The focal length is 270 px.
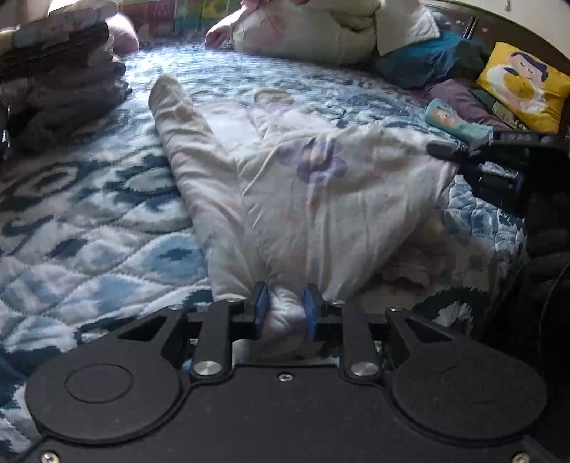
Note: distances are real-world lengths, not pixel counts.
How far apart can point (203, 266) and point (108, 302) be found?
0.069 m

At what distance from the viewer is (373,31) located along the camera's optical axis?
0.796 metres

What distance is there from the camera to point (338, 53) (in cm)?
82.2

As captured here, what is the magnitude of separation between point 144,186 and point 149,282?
0.103 metres

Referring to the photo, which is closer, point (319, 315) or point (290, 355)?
point (319, 315)

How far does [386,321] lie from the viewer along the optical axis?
8.7 centimetres

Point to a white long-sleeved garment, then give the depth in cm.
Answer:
[285, 188], 17.6 cm

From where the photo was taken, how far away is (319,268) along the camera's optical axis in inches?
6.09

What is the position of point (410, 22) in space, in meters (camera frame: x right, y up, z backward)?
(0.499, 0.832, -0.732)

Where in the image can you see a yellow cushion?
[524, 85]

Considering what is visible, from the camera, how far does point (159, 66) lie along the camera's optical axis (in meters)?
0.631

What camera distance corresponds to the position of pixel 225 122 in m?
0.297

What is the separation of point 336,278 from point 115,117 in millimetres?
396

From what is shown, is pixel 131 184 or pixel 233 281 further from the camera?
pixel 131 184

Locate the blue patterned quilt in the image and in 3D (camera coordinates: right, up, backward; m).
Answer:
[89, 228], at (-0.156, 0.002, -0.168)

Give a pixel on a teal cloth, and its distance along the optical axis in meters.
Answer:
(420,57), 0.737 meters

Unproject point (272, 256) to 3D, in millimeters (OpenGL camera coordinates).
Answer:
(-8, -16, -159)

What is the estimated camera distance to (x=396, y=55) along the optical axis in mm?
799

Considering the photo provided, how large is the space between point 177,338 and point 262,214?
0.346 feet

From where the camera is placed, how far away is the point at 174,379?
2.08 inches

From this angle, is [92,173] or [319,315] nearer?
[319,315]
